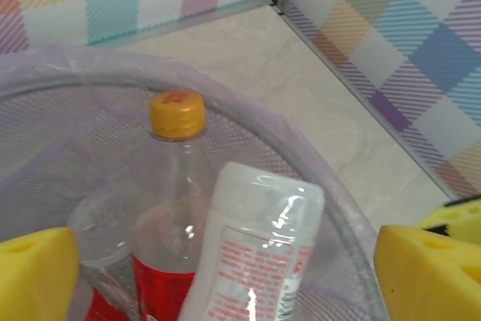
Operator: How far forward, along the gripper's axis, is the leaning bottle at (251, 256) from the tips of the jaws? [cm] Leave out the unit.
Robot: 5.4
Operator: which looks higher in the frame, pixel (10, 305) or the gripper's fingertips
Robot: the gripper's fingertips
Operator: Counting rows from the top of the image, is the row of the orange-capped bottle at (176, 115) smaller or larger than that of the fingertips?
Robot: smaller
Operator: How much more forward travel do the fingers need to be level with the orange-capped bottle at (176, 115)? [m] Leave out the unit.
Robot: 0.104
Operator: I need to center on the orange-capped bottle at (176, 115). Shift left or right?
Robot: left
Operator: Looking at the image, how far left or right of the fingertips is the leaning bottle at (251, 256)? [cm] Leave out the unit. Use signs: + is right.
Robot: 1.2
